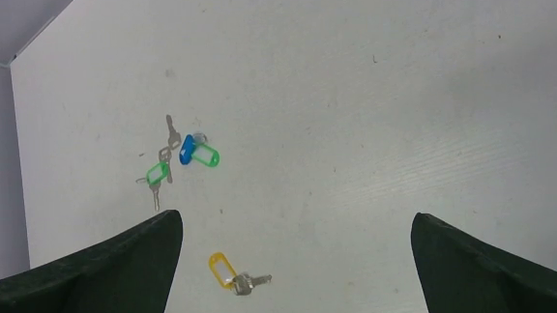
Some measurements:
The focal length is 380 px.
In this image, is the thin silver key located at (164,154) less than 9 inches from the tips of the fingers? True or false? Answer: False.
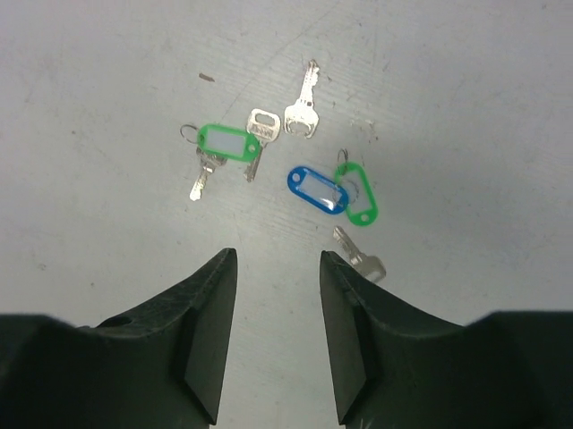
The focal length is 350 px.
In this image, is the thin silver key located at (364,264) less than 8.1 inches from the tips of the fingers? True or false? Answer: True.
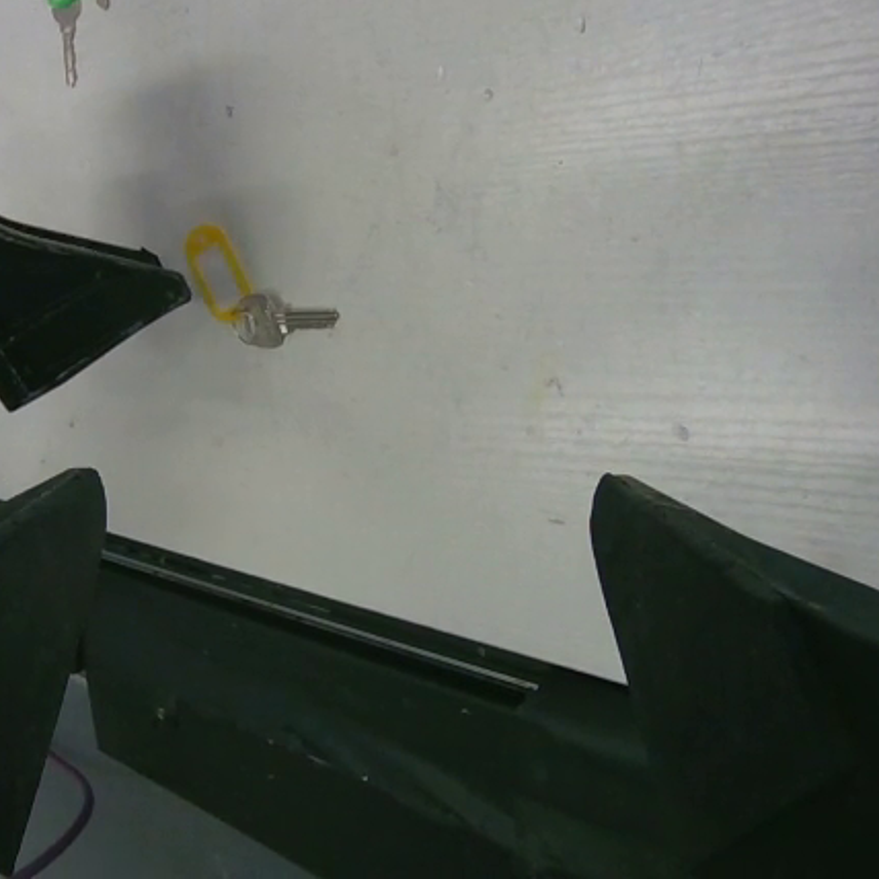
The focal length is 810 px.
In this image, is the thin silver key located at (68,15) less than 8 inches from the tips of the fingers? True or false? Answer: False.
